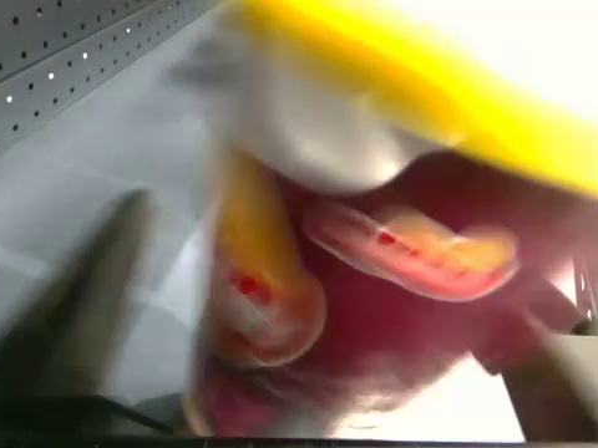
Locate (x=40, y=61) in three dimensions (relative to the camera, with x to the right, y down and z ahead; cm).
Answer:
(-18.8, -11.8, 27.7)

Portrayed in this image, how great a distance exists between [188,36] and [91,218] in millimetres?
346

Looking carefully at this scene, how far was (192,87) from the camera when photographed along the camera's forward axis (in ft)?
1.33

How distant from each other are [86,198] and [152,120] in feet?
0.38

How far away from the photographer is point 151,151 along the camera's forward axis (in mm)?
310

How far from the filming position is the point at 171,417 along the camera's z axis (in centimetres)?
18.0

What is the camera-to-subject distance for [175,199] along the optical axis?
0.28 m

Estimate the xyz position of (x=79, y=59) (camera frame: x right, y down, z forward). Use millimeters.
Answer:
(-182, -137, 319)

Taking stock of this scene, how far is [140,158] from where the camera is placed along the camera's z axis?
300 millimetres

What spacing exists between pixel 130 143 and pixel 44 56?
0.279ft

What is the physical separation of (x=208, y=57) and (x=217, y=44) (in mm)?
49

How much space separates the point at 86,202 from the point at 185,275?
84 mm

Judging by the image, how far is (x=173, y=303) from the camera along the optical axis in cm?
22.1

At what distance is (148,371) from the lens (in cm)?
18.9

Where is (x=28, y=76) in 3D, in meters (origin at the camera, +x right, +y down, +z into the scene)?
(-0.191, -0.104, 0.268)

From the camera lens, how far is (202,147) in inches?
13.24

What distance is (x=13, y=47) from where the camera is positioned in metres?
0.25
